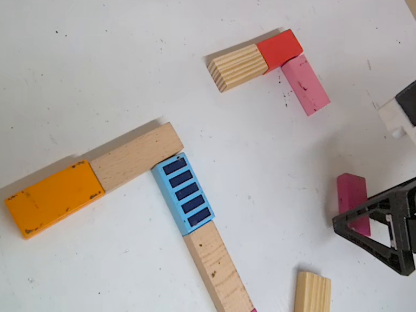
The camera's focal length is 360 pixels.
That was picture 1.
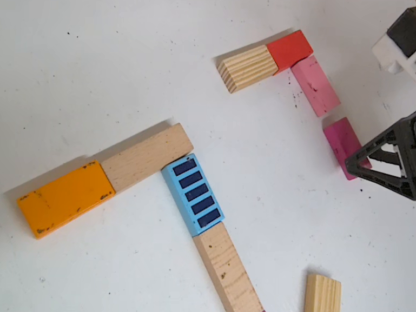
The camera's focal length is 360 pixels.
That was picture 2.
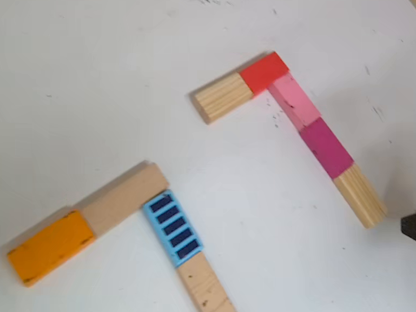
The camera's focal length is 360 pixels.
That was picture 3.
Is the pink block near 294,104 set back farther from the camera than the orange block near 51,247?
Yes.

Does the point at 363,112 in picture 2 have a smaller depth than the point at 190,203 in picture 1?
No.

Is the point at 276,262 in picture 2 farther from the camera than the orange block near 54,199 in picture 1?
Yes.

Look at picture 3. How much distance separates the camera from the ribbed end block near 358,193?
0.378 metres.

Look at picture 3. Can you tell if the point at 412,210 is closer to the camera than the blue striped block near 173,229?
No.

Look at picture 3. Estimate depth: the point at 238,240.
0.337 metres.

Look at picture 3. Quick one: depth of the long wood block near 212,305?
0.298 metres.

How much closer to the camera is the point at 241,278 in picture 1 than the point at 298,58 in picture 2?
0.083 metres.

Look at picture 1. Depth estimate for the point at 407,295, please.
0.384 metres.

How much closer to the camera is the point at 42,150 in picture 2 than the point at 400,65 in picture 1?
0.238 metres.

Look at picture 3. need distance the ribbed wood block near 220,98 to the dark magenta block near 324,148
0.124 metres.

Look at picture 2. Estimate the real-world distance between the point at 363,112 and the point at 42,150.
0.350 metres.

